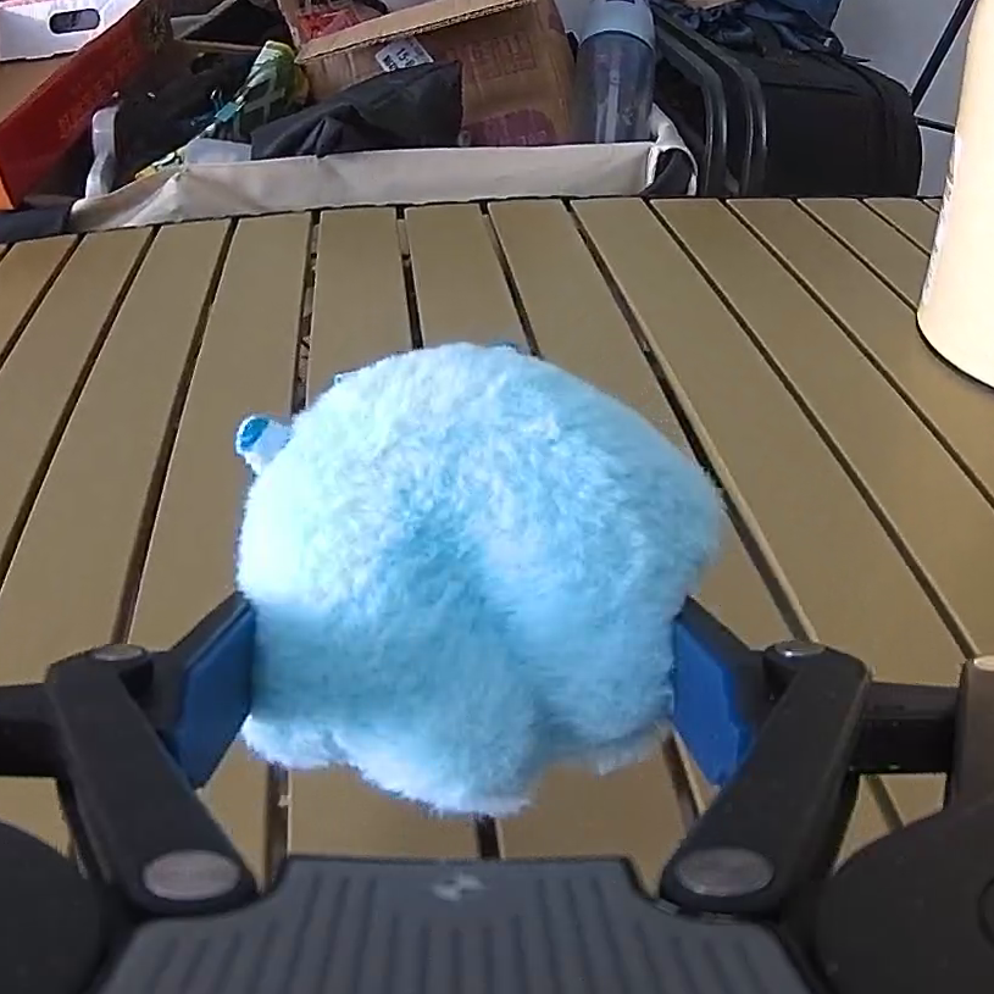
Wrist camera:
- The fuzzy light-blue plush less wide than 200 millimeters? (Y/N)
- Y
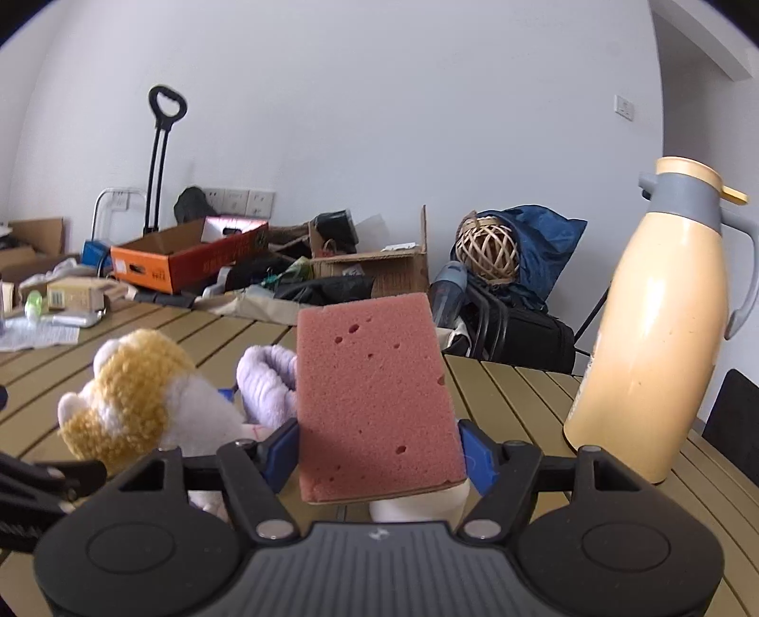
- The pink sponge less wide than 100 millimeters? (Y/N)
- Y
